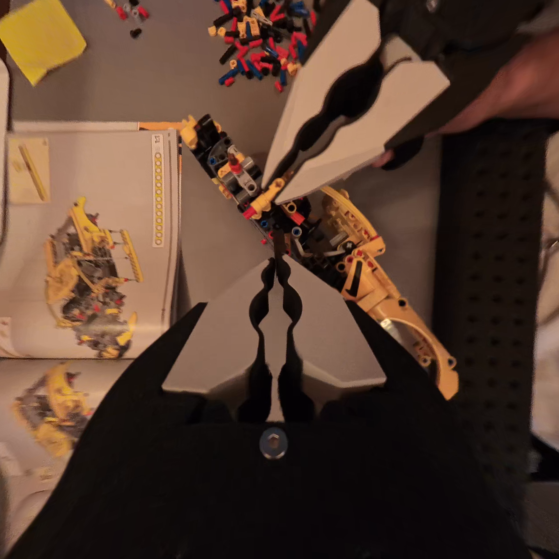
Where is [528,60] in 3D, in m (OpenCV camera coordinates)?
(0.170, -0.149, 0.160)

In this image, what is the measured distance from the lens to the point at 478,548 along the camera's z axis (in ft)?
0.123

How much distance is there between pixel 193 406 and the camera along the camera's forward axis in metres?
0.060

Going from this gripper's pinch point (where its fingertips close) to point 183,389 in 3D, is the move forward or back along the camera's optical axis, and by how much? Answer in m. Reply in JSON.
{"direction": "back", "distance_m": 0.089}

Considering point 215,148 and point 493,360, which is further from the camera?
point 493,360

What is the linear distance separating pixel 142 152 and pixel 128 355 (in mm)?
223

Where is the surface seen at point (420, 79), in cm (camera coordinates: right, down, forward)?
(7.0, -9.9, 11.6)

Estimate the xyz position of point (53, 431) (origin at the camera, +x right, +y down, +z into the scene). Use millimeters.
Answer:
(-222, 150, 231)

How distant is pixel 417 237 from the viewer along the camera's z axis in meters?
0.261

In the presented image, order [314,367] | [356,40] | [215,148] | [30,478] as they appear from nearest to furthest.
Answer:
1. [314,367]
2. [356,40]
3. [215,148]
4. [30,478]

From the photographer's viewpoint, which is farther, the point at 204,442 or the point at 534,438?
the point at 534,438

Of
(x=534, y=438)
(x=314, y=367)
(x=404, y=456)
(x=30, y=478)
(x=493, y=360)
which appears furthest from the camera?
(x=534, y=438)

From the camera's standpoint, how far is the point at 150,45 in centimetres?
26.5

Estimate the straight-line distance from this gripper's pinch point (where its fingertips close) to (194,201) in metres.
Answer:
0.164

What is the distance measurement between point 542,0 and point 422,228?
0.177 metres

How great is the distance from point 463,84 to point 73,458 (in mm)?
200

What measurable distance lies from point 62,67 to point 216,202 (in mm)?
233

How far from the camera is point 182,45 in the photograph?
0.265 m

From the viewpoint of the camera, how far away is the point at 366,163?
13.2 centimetres

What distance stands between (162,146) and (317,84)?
0.692 ft

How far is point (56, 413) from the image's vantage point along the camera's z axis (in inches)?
8.89

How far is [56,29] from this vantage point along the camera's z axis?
264mm

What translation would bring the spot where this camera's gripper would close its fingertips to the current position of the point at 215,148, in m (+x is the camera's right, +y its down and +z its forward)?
(-0.047, -0.082, 0.020)

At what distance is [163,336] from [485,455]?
33.2 cm

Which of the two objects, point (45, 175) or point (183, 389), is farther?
point (45, 175)

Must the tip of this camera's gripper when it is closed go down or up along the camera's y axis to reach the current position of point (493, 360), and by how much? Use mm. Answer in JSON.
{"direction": "down", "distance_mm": 96}

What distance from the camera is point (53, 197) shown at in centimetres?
26.3
